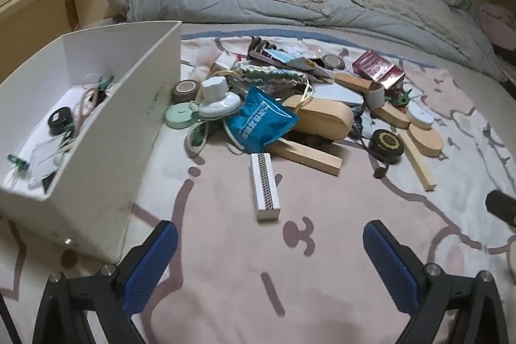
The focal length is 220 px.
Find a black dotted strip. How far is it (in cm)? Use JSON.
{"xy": [263, 171], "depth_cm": 20.8}
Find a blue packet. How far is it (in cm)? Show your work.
Position in the image: (263, 119)
Opposite edges: (241, 145), (276, 101)
Span in pixels = sqrt((276 - 241)^2 + (145 - 101)^2) = 56 px
Physical span ≈ 6.0 cm
Depth = focal length * physical span / span in pixels = 220 * 6.0 / 56 = 23.6 cm
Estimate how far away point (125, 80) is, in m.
0.144
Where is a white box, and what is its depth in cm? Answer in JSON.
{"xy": [87, 202], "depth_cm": 10.9}
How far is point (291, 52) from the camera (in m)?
0.363
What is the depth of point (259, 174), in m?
0.207
